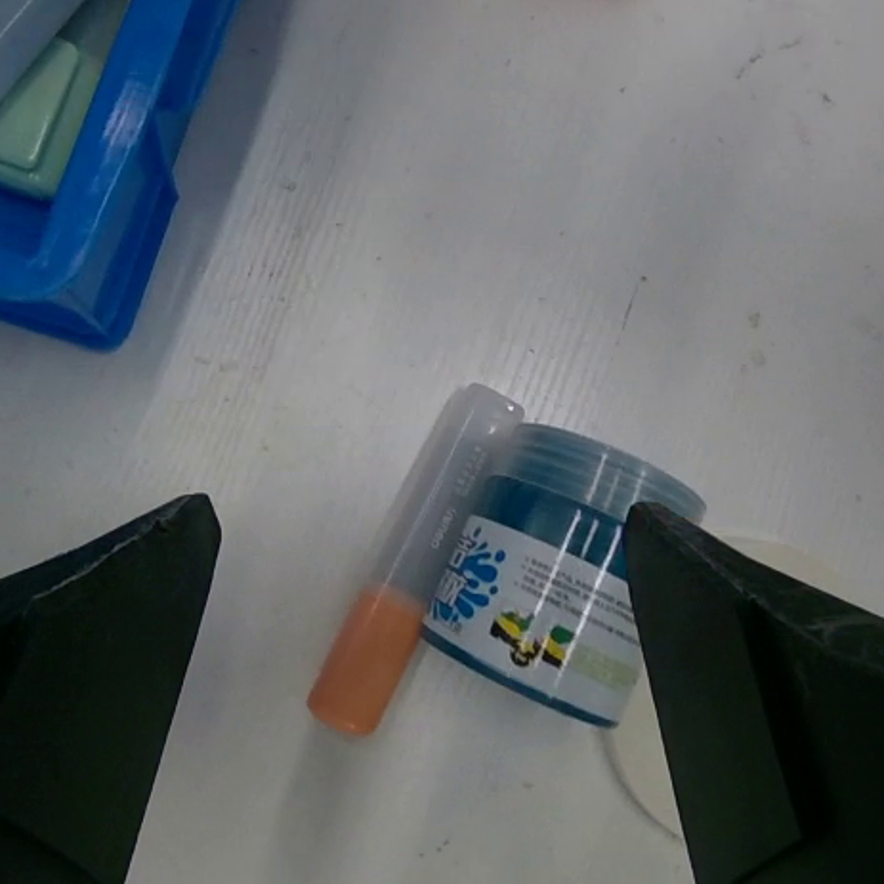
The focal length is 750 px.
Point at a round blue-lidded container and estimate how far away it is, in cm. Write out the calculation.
Pixel: (531, 606)
Endpoints: (513, 689), (616, 448)
Size in pixels = sqrt((616 - 513)^2 + (689 - 448)^2) = 262 px
Actual size: about 7.0 cm
Distance from the camera = focal length * actual size / size in pixels = 750 * 7.0 / 262 = 20.0 cm
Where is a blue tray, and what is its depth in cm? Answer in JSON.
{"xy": [62, 268], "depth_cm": 15.6}
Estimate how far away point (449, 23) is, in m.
0.27
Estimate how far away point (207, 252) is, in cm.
24.4
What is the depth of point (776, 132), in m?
0.30
